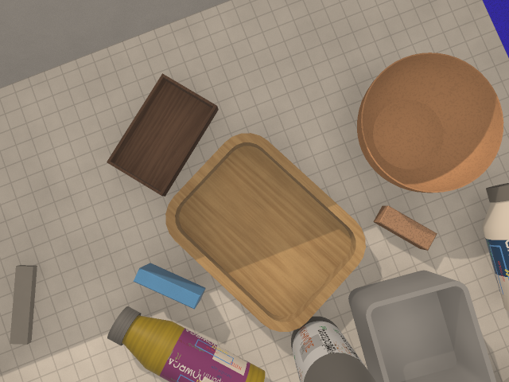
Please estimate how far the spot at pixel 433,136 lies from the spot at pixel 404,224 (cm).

9.2 centimetres

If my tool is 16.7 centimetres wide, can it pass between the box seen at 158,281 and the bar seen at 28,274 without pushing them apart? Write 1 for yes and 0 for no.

0

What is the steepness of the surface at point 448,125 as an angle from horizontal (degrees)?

37 degrees

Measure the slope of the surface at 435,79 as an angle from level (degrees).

57 degrees

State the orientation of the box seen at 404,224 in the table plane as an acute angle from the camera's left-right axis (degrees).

30 degrees

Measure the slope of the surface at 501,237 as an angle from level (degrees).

66 degrees

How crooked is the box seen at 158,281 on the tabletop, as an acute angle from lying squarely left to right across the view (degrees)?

24 degrees

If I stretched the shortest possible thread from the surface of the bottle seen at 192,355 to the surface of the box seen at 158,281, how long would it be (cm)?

2.2 centimetres

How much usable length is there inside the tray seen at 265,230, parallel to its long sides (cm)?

14.4 centimetres

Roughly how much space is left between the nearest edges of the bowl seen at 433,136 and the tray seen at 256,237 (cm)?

4.3 centimetres

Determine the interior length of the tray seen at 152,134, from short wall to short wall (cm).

9.4 centimetres

